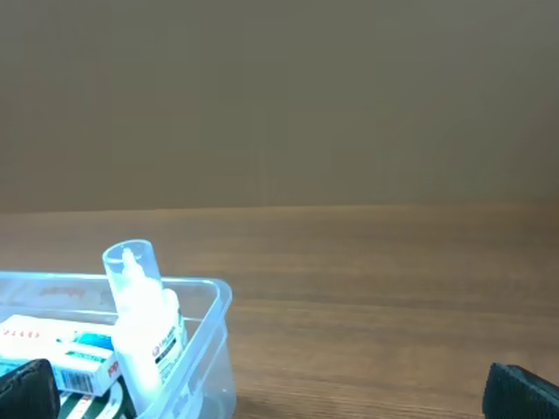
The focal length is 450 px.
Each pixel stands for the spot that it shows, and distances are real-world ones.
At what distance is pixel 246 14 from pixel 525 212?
0.421m

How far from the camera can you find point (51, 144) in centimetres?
70.7

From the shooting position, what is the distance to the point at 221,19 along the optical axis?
1.836 ft

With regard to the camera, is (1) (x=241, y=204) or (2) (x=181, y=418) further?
(1) (x=241, y=204)

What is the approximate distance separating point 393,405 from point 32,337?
27.6cm

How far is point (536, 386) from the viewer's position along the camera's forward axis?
3.09 inches

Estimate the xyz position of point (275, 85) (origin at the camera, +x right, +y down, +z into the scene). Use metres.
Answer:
(-0.005, -0.160, 0.581)

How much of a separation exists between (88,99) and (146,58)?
11.9 cm

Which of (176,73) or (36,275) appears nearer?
(36,275)

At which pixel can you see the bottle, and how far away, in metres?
[139,318], 0.271 metres

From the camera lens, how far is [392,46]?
0.526 meters

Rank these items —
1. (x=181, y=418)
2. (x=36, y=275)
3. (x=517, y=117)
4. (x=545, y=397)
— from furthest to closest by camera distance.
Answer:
(x=517, y=117)
(x=36, y=275)
(x=181, y=418)
(x=545, y=397)

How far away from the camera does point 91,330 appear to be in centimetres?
34.2

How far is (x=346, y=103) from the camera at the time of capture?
569 mm

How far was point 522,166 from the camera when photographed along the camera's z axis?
0.553 m

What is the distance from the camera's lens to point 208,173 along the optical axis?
66.4 centimetres

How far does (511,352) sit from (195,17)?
50.7 centimetres

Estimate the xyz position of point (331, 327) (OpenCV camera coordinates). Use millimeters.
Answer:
(47, 107, 400)
